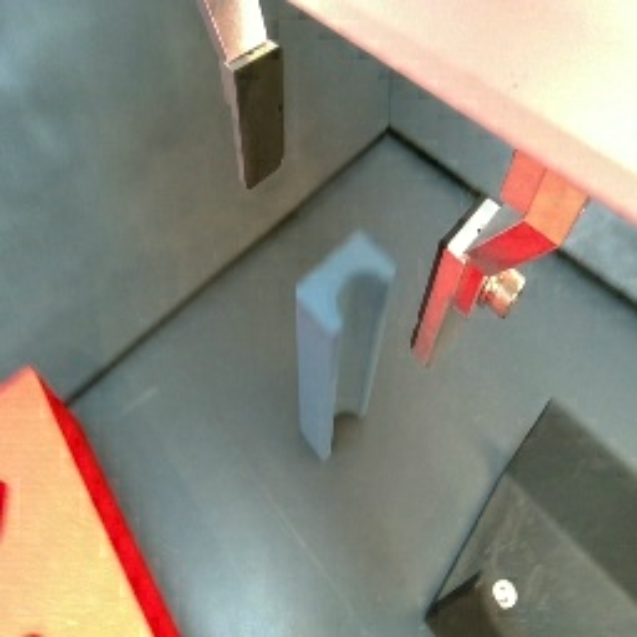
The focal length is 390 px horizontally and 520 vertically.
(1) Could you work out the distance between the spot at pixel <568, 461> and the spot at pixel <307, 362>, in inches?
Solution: 5.7 inches
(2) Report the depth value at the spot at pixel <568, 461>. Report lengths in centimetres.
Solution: 20.3 centimetres
